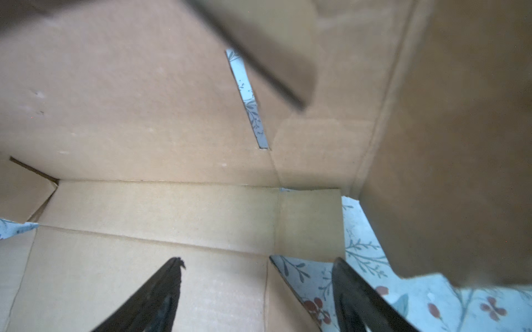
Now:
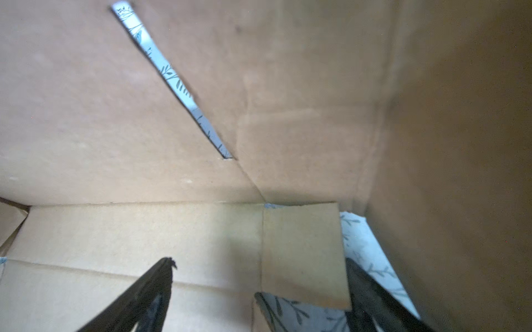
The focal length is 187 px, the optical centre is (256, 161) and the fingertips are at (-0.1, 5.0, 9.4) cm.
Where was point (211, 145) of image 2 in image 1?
[254, 137]
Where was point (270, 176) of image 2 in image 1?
[292, 164]
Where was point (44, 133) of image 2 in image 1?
[124, 118]
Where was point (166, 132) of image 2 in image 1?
[225, 126]
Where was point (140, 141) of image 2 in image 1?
[200, 130]
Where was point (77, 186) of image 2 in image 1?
[120, 163]
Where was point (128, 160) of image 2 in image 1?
[182, 144]
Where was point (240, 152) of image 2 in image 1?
[274, 144]
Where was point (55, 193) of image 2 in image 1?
[94, 168]
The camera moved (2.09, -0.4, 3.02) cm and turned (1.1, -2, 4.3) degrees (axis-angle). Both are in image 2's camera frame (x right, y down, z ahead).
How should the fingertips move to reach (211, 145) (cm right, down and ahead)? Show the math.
In image 1: (254, 137)
Lens distortion: small
Without the rotation = (254, 137) rotated by (-1.1, 2, -4.3) degrees = (259, 141)
Shift in x = 259 − 211 = 48 px
Pixels from centre = 259 − 256 = 3 px
Depth = (focal length × move right − pixels from centre × move ahead) / shift = (187 × 2.09 − 3 × 3.02) / 48 = (390.83 − 9.06) / 48 = 381.77 / 48 = 8.0 cm
Right of the camera = (x − centre x) × depth / focal length = (211 − 256) × 8.0 / 187 = -1.9 cm
Down from the camera = (y − centre y) × depth / focal length = (145 − 161) × 8.0 / 187 = -0.7 cm
From the fingertips = (right, down, depth) − fingertips = (-1.9, -0.7, 8.0) − (-0.1, 5.0, 9.4) = (-1.8, -5.7, -1.4) cm
Between the fingers? no
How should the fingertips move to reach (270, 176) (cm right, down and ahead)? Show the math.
In image 1: (292, 164)
Lens distortion: small
Without the rotation = (292, 164) rotated by (-1.1, 2, -4.3) degrees = (299, 165)
Shift in x = 299 − 270 = 29 px
Pixels from centre = 299 − 256 = 43 px
Depth = (focal length × move right − pixels from centre × move ahead) / shift = (187 × 2.09 − 43 × 3.02) / 29 = (390.83 − 129.86) / 29 = 260.97 / 29 = 9.0 cm
Right of the camera = (x − centre x) × depth / focal length = (270 − 256) × 9.0 / 187 = 0.7 cm
Down from the camera = (y − centre y) × depth / focal length = (176 − 161) × 9.0 / 187 = 0.7 cm
From the fingertips = (right, down, depth) − fingertips = (0.7, 0.7, 9.0) − (-0.1, 5.0, 9.4) = (0.8, -4.3, -0.4) cm
Between the fingers? no
